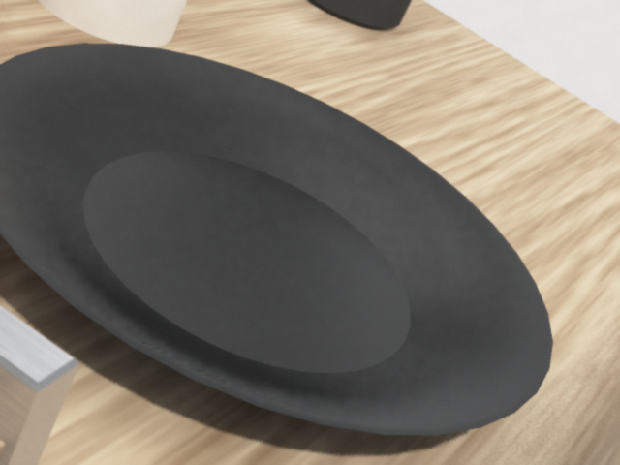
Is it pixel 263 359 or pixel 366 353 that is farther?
pixel 366 353

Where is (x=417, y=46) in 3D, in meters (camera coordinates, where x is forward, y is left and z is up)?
(0.711, -0.067, 0.116)

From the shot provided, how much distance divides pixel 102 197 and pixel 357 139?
137 millimetres

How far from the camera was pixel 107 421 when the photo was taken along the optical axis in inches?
12.58

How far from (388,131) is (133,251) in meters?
0.225

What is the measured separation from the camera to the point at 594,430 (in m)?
0.425

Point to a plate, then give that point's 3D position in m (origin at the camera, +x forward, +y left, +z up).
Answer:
[263,242], at (0.428, 0.017, -0.004)

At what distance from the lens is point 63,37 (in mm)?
511

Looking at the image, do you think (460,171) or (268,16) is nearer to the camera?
(460,171)

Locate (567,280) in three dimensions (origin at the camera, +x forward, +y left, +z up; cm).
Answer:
(52.2, -11.8, -2.2)

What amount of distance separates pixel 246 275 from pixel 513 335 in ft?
0.331

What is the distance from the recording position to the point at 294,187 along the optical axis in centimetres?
47.6

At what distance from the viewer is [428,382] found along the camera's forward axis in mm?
385

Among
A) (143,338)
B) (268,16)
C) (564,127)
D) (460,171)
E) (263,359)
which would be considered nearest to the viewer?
(143,338)

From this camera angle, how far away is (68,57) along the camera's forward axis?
44.3 centimetres

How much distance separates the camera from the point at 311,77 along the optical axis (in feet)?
1.957

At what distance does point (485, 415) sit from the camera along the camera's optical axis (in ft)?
1.171
